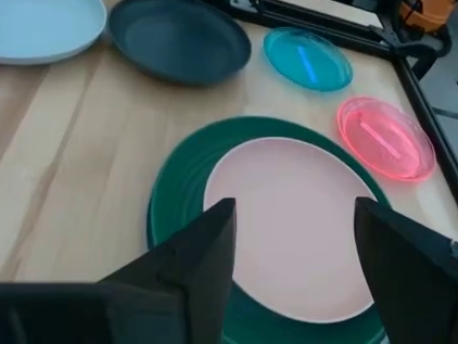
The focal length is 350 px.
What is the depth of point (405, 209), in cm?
43.8
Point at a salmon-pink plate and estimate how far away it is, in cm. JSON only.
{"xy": [295, 188], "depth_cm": 38.4}
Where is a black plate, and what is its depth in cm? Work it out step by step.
Location: (179, 38)
Endpoints: (109, 21), (249, 56)
Apparent size = sqrt((249 - 109)^2 + (56 - 21)^2) = 144 px
Physical size ≈ 18.9 cm
Distance = focal length * physical size / apparent size = 350 * 18.9 / 144 = 45.9 cm
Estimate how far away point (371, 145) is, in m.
0.50
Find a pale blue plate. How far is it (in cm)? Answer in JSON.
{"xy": [9, 12], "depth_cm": 42.7}
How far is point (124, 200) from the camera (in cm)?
32.7
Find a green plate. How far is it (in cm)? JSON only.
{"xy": [254, 326], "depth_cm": 27.0}
